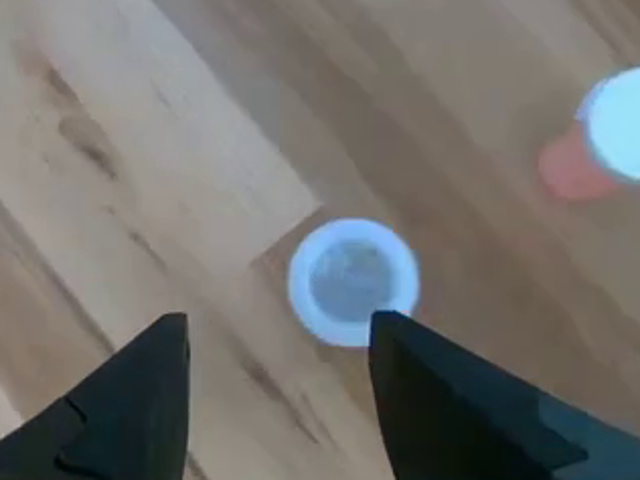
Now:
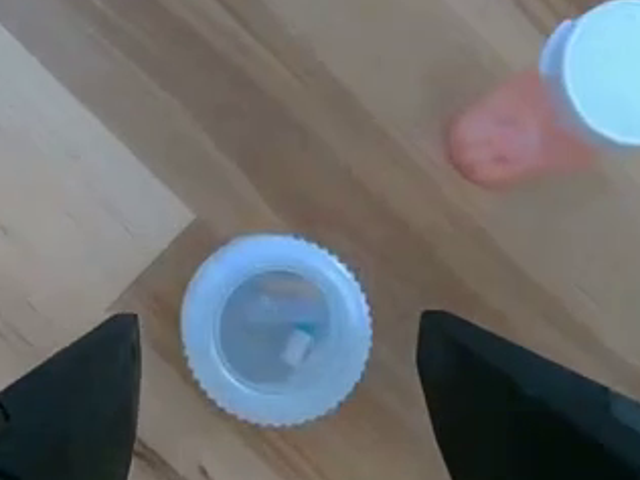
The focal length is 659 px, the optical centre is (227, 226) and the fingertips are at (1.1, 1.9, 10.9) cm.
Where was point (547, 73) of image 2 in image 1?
[580, 123]
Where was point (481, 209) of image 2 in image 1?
[557, 221]
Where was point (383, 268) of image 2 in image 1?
[463, 257]
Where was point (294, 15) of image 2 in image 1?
[418, 57]
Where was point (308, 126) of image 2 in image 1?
[420, 143]
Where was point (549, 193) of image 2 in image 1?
[625, 216]
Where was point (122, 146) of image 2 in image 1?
[272, 148]
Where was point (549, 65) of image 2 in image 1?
[581, 116]
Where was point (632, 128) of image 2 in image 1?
out of view
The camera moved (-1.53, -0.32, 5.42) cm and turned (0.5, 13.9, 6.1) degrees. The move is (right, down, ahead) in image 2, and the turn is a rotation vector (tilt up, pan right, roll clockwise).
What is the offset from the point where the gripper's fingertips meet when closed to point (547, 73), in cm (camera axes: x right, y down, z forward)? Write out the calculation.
Same point in image 1: (580, 123)
Lens distortion: small
With the camera's turn undone = (580, 123) rotated by (-0.5, -13.9, -6.1) degrees = (384, 112)
Disparity in x = 384 - 547 = -163 px
Pixels from centre = 384 - 227 = 157 px
Depth = (focal length * move right - pixels from centre * move ahead) / disparity = (659 * (-1.53) - 157 * 5.42) / (-163) = (-1008.27 - 850.94) / (-163) = -1859.21 / (-163) = 11.4 cm
Right of the camera = (x - centre x) * depth / focal length = (547 - 227) * 11.4 / 659 = 5.5 cm
Down from the camera = (y - centre y) * depth / focal length = (73 - 226) * 11.4 / 659 = -2.6 cm
From the fingertips = (right, down, depth) - fingertips = (5.5, -2.6, 11.4) - (1.1, 1.9, 10.9) = (4.4, -4.5, 0.5) cm
Between the fingers? no
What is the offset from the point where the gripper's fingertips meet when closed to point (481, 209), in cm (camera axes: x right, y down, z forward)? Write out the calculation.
Same point in image 1: (557, 221)
Lens distortion: small
With the camera's turn undone = (557, 221) rotated by (-0.5, -13.9, -6.1) degrees = (374, 203)
Disparity in x = 374 - 481 = -107 px
Pixels from centre = 374 - 227 = 147 px
Depth = (focal length * move right - pixels from centre * move ahead) / disparity = (659 * (-1.53) - 147 * 5.42) / (-107) = (-1008.27 - 796.74) / (-107) = -1805.01 / (-107) = 16.9 cm
Right of the camera = (x - centre x) * depth / focal length = (481 - 227) * 16.9 / 659 = 6.5 cm
Down from the camera = (y - centre y) * depth / focal length = (209 - 226) * 16.9 / 659 = -0.4 cm
From the fingertips = (right, down, depth) - fingertips = (6.5, -0.4, 16.9) - (1.1, 1.9, 10.9) = (5.4, -2.3, 6.0) cm
Between the fingers? no
